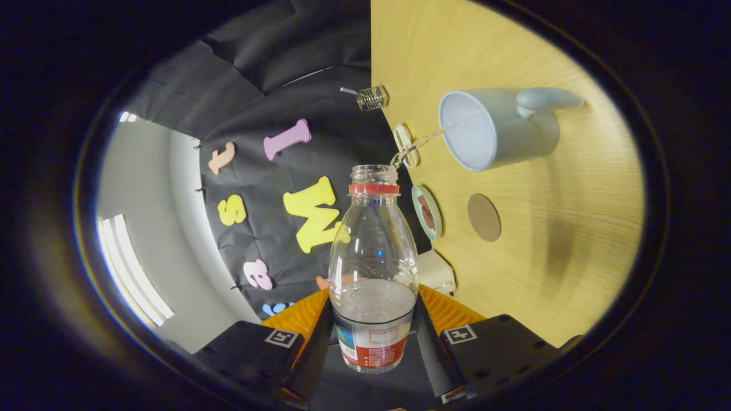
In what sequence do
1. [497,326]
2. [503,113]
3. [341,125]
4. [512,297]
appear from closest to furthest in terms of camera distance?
[497,326] → [503,113] → [512,297] → [341,125]

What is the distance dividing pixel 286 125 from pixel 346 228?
100.3 cm

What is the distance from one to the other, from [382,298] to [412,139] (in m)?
0.56

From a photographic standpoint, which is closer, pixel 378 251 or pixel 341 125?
pixel 378 251

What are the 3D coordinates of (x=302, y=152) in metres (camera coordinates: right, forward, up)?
(-0.346, 0.832, 0.343)

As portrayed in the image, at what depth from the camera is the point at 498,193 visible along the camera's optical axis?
0.24 metres

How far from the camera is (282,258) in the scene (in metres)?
0.91

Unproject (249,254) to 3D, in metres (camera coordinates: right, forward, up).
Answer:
(-0.744, 0.926, -0.290)

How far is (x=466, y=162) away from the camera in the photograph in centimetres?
14.7

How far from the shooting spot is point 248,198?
877 millimetres

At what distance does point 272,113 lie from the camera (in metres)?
0.81

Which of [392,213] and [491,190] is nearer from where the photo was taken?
[392,213]

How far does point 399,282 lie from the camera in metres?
0.10

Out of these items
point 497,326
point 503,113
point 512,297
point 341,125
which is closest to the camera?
point 497,326

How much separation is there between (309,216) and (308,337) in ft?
2.77

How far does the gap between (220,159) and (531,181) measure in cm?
135.1

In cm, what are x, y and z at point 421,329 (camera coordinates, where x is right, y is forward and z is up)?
(2.8, 8.7, -7.9)

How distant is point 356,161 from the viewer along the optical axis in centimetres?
81.5

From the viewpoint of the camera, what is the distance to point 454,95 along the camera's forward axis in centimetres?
11.0

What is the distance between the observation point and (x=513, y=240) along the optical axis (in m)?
0.23

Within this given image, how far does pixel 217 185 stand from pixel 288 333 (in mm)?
1274

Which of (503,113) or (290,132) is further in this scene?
(290,132)

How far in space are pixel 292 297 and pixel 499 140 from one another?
117.7cm
